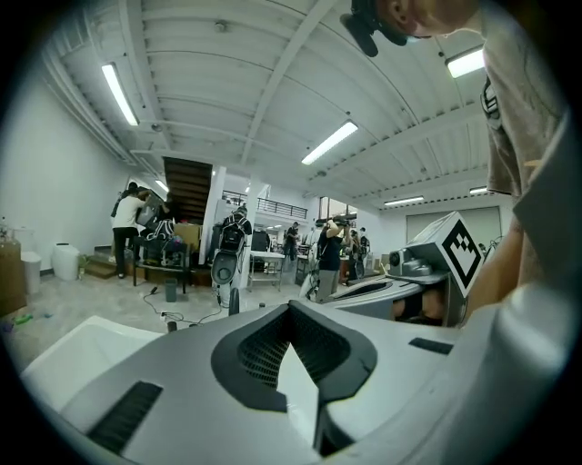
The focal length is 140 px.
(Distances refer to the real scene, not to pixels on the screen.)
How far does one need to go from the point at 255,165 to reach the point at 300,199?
2.951m

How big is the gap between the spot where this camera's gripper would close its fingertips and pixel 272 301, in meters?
2.578

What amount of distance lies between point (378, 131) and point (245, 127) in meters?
2.190

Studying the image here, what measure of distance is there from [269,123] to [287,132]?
13.61 inches

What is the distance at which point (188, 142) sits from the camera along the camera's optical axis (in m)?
2.186

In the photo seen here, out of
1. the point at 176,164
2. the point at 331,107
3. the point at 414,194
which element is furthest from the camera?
the point at 414,194

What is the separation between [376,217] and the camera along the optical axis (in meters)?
5.332

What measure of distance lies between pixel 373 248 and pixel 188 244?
21.059 ft

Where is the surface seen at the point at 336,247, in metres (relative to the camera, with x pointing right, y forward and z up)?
(0.594, 1.771, -0.198)

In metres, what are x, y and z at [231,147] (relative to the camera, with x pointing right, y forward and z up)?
(-1.264, 2.497, 1.804)

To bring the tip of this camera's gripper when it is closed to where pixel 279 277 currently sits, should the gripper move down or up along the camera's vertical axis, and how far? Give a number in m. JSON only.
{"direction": "down", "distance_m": 0.962}

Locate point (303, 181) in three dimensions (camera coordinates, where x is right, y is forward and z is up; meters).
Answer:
(0.332, 3.677, 1.438)

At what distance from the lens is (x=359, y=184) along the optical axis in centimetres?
358.5

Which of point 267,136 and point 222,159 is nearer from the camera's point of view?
point 267,136

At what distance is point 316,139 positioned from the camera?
6.982ft

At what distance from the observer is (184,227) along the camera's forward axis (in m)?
2.340

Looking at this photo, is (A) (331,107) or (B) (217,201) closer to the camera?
(A) (331,107)

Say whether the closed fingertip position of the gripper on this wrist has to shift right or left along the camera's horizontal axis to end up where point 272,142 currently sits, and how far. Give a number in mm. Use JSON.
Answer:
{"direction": "left", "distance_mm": 367}

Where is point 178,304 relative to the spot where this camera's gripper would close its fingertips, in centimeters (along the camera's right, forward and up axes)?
(-162.7, 140.3, -98.7)

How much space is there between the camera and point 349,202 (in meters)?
4.527

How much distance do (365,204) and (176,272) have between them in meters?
6.023

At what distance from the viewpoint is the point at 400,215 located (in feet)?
14.880

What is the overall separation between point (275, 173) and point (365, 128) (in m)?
2.229

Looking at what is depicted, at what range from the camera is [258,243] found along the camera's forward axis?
3.289 m

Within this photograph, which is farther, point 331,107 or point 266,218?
point 266,218

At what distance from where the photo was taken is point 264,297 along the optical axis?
8.113 ft

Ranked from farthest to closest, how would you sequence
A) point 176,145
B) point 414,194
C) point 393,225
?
point 393,225, point 414,194, point 176,145
